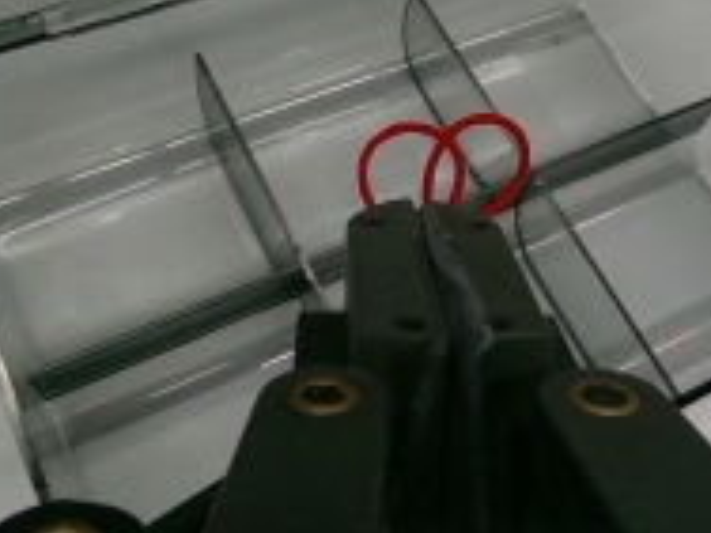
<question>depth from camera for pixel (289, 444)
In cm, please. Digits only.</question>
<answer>7</answer>
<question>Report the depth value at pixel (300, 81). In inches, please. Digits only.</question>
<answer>9</answer>
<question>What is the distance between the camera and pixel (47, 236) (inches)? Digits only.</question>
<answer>8</answer>
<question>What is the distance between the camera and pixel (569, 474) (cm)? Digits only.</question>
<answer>7</answer>
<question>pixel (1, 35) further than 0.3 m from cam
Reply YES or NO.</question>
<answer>NO.</answer>
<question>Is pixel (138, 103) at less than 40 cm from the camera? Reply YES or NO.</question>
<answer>YES.</answer>
